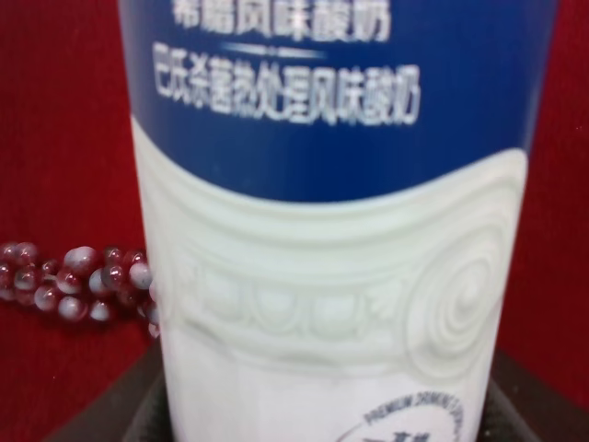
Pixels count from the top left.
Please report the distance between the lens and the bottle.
0.06 meters
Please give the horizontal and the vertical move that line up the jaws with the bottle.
0.01 meters to the left, 0.05 meters up
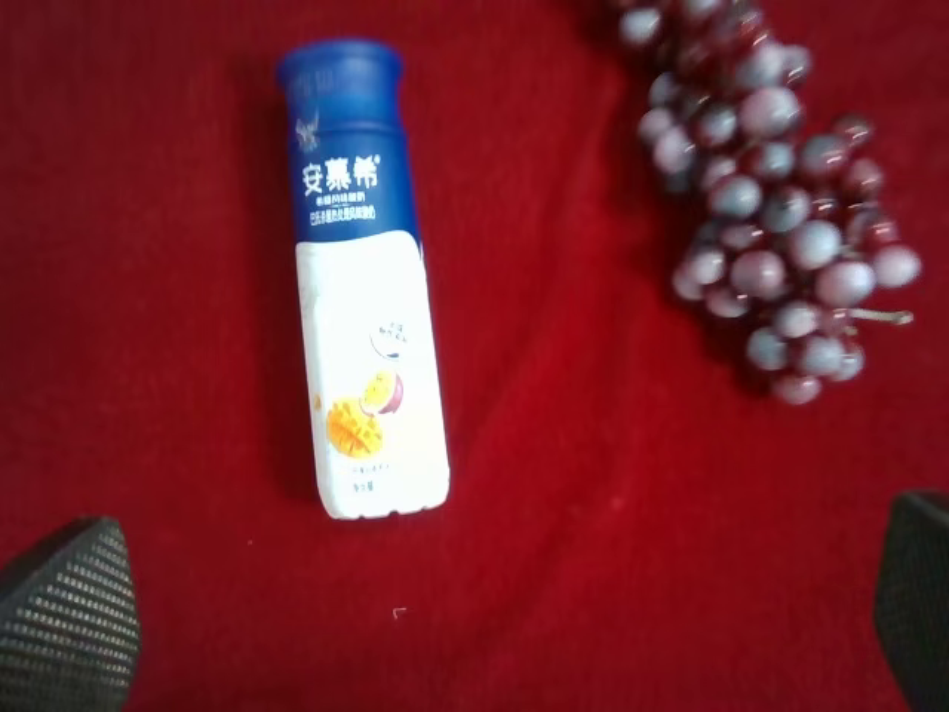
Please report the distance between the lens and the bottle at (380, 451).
0.32 meters
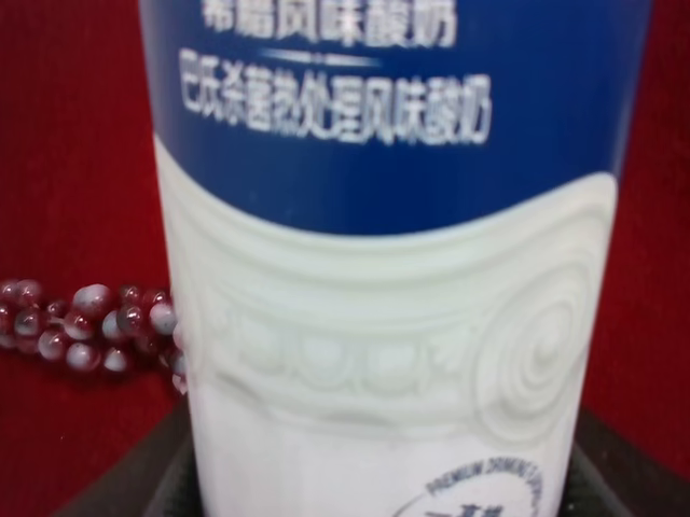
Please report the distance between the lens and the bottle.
0.07 meters
